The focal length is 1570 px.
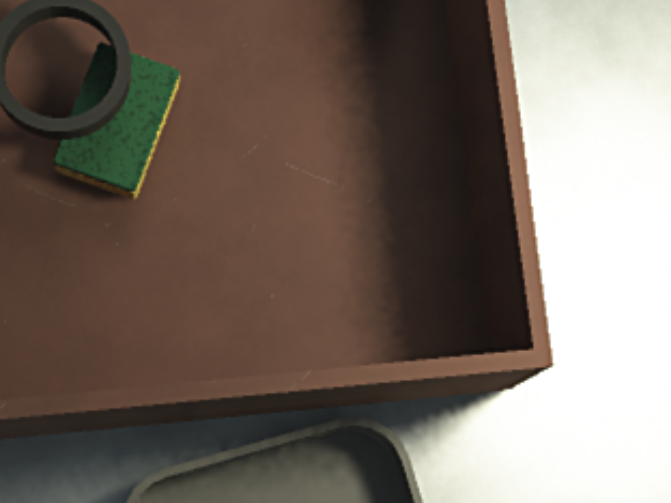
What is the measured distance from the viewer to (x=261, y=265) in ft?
3.508

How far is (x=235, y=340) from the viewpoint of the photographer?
1057mm

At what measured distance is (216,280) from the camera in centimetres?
106.4

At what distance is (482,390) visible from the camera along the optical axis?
1054 millimetres

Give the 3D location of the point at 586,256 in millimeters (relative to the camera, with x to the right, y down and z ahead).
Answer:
(173, 4, 1099)

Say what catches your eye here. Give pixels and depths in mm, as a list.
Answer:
- sponge [127, 132]: 1052 mm

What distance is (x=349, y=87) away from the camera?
110.3cm

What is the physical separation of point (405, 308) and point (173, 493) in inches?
7.92

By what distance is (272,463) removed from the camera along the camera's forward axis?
104.2 centimetres

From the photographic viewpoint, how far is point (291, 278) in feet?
3.510

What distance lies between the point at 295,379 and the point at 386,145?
226 mm

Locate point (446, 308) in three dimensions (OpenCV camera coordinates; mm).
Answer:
(75, 39, 1078)

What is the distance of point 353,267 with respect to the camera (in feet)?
3.531
